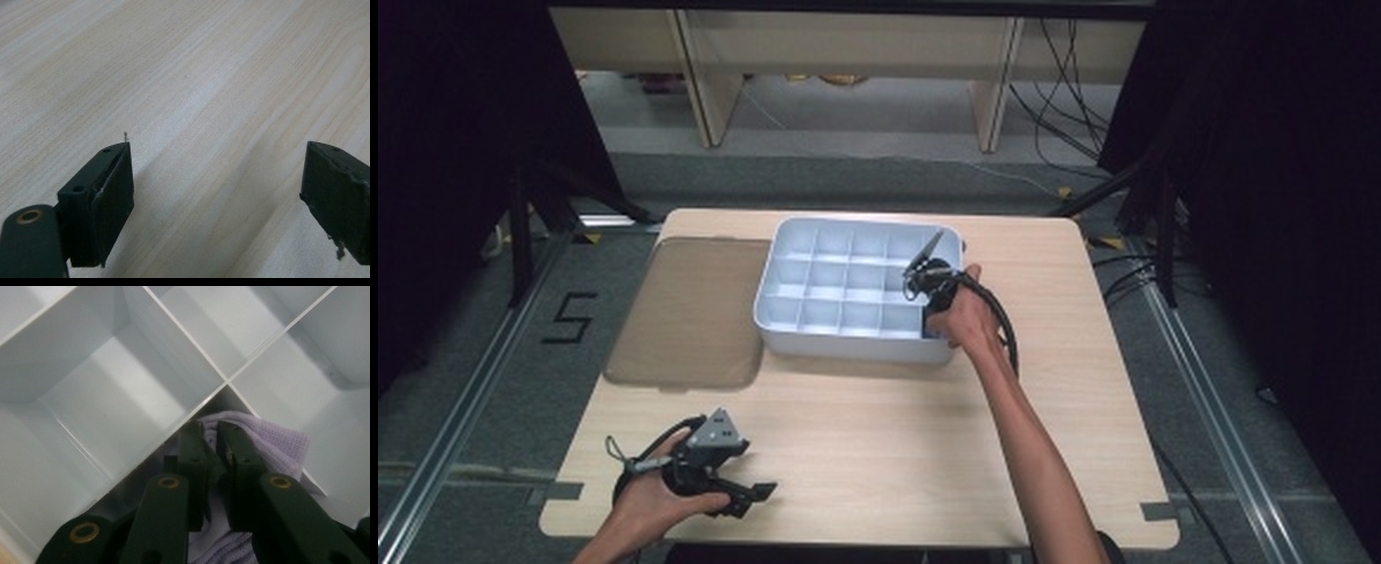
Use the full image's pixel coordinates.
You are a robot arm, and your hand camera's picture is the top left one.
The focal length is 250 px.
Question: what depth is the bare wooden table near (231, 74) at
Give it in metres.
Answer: 0.139

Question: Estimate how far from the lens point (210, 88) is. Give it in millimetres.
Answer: 135

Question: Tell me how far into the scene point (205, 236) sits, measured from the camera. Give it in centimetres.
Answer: 10.8

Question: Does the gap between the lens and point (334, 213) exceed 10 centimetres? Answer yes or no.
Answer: No.

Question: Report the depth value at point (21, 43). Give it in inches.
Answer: 5.5

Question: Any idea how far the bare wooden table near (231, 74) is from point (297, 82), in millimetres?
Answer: 38

